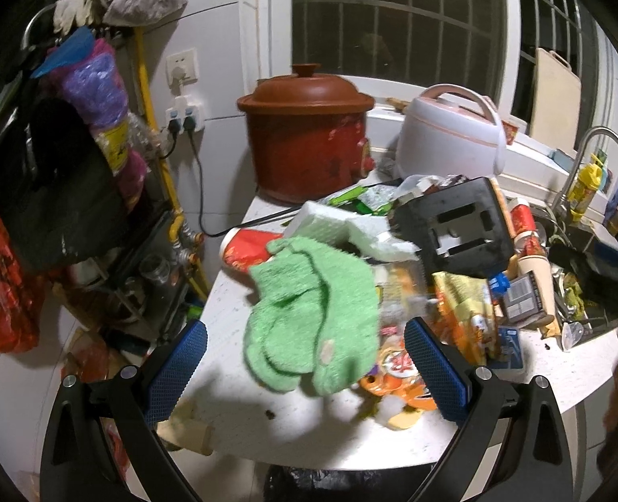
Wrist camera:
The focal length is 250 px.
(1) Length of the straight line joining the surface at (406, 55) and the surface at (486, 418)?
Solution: 745 mm
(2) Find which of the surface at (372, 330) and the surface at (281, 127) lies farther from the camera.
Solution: The surface at (281, 127)
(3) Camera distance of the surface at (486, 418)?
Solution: 42 mm
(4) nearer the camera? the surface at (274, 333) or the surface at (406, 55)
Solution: The surface at (274, 333)
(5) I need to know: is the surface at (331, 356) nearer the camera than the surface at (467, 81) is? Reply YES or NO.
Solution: YES
